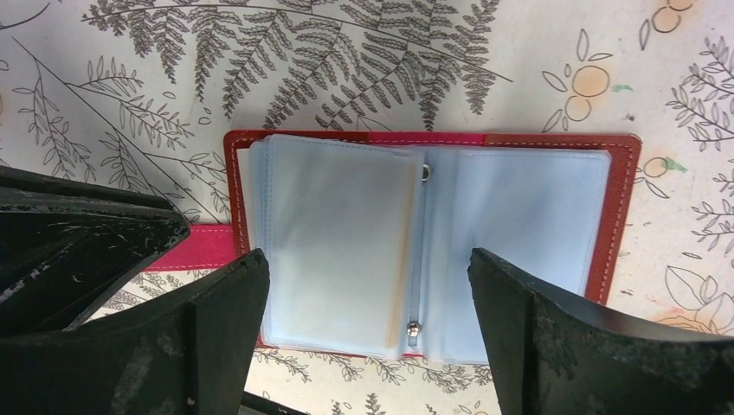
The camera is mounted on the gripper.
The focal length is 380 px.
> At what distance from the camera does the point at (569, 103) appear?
Maybe 137 millimetres.
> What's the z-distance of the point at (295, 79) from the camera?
Close to 143 millimetres.
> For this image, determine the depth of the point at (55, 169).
Maybe 164 millimetres.
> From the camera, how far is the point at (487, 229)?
Close to 147 millimetres.
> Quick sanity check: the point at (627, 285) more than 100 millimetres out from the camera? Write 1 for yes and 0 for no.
1
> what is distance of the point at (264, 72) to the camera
The depth is 143 millimetres.
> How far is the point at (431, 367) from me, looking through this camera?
I'd say 180 millimetres.
